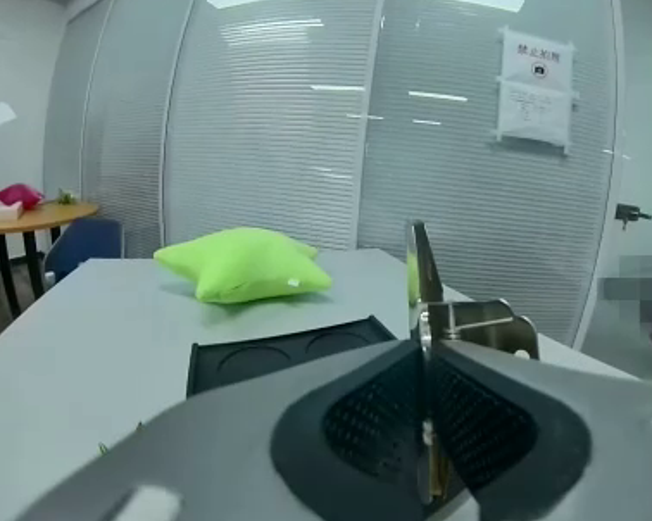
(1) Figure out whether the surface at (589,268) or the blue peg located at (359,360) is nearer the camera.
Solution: Blue peg not found
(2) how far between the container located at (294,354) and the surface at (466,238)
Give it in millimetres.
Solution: About 831 mm
